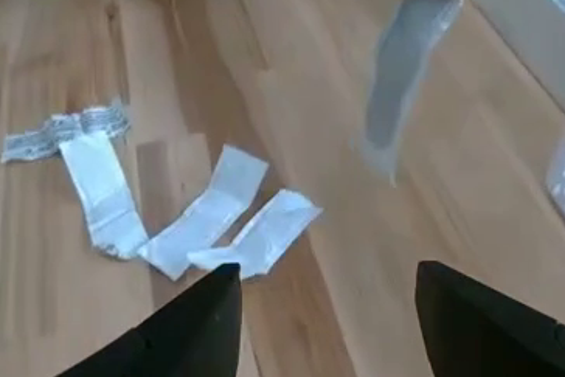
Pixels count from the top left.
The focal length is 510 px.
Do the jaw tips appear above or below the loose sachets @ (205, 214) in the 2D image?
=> below
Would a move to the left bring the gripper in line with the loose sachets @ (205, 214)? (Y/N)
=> Y
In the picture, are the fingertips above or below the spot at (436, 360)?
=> above
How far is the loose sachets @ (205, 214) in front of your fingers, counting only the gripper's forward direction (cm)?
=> 16.8
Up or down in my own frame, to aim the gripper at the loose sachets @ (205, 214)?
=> down
